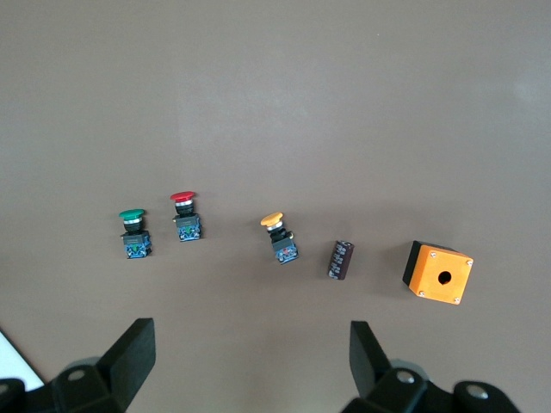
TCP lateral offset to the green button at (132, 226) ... 22 centimetres left
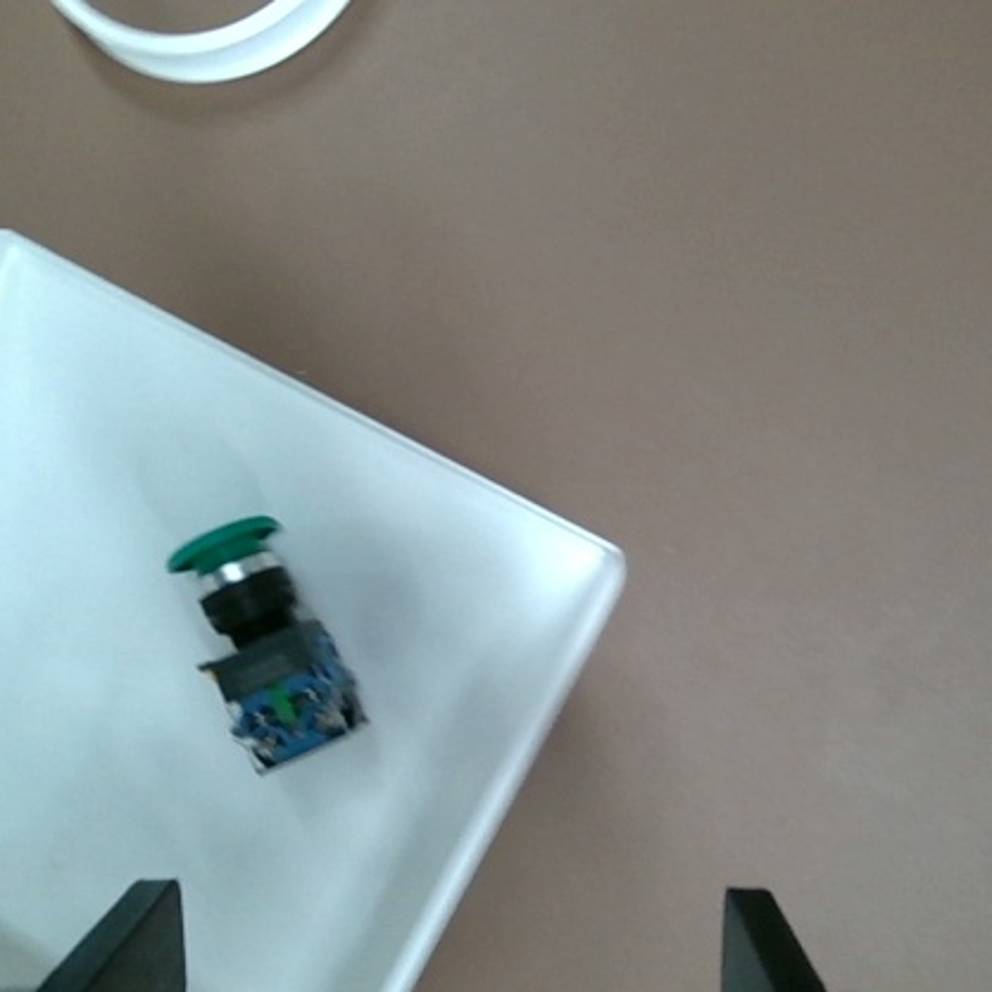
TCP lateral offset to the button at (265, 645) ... 7 centimetres left
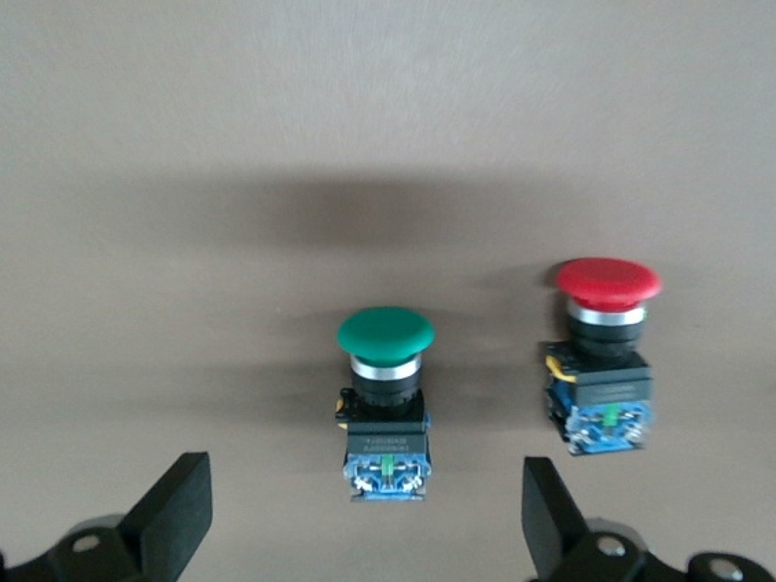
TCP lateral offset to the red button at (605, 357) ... 9 centimetres right
